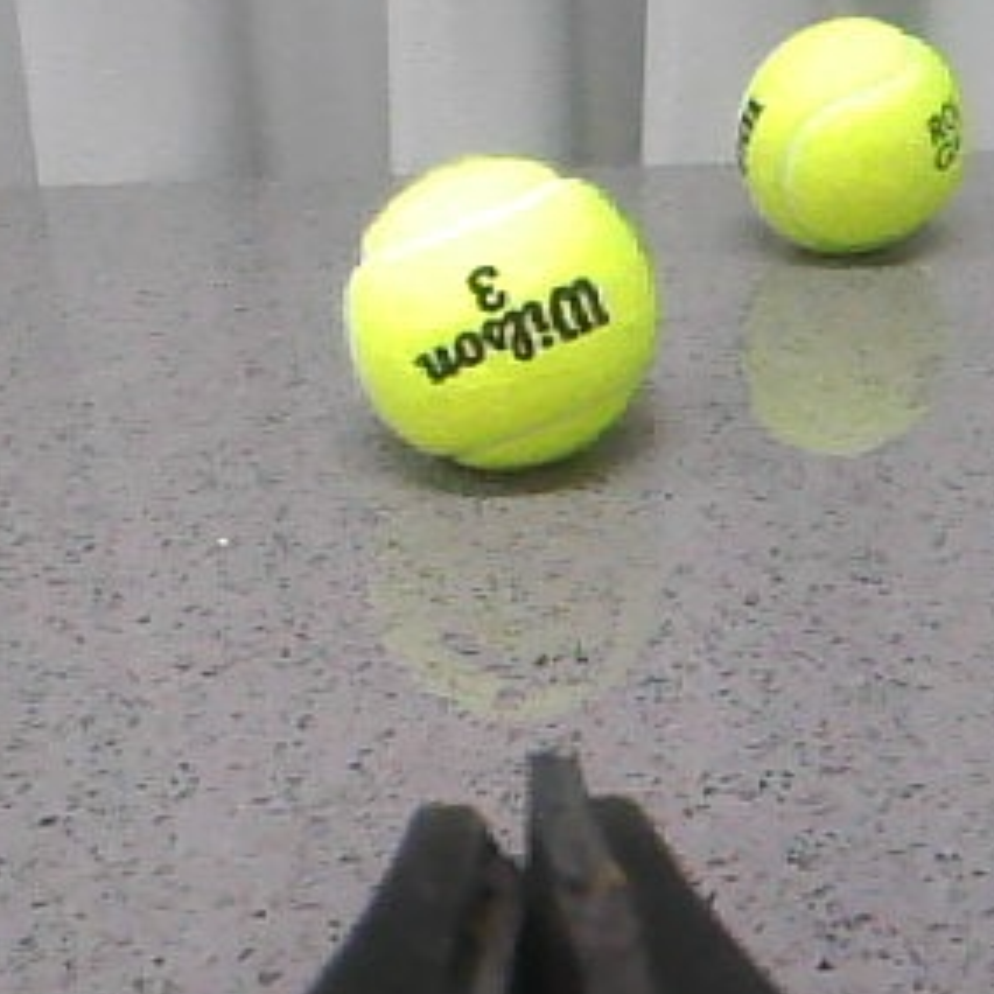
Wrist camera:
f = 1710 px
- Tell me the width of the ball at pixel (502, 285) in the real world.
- 69 millimetres
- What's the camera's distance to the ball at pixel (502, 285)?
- 360 millimetres
